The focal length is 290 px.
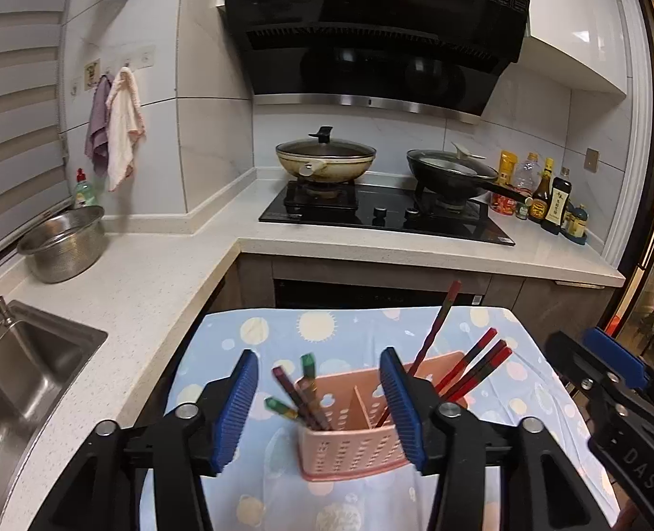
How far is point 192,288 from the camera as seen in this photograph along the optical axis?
50.8 centimetres

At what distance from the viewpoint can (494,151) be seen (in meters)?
1.06

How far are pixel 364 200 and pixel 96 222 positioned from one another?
81.5cm

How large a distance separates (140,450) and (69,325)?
1.768 feet

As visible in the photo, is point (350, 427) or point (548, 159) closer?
point (350, 427)

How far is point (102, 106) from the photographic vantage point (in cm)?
49.3

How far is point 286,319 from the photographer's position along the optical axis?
512 millimetres

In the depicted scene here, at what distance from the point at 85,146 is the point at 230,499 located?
0.83 meters

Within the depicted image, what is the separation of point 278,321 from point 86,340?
0.35m

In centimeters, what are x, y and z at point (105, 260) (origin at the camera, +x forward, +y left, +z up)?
(58.0, 55.3, 1.7)

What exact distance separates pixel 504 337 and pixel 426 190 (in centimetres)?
68.2

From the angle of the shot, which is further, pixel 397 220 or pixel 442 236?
pixel 397 220

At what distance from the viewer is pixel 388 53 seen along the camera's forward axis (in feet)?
2.58

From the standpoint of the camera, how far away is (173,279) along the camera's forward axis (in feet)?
1.74

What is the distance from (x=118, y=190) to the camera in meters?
0.66

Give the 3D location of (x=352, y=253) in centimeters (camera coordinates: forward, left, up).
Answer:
(70.1, -6.1, 2.8)

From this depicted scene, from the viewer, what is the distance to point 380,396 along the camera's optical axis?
30.1 centimetres

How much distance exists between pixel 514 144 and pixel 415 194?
1.893 ft

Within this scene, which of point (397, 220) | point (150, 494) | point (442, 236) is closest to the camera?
point (150, 494)

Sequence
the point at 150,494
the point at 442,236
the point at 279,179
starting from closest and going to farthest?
1. the point at 150,494
2. the point at 442,236
3. the point at 279,179

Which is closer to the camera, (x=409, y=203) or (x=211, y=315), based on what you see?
(x=211, y=315)

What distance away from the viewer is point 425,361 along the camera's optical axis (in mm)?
283

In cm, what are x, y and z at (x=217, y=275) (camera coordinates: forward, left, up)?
(58.8, 23.0, -2.0)
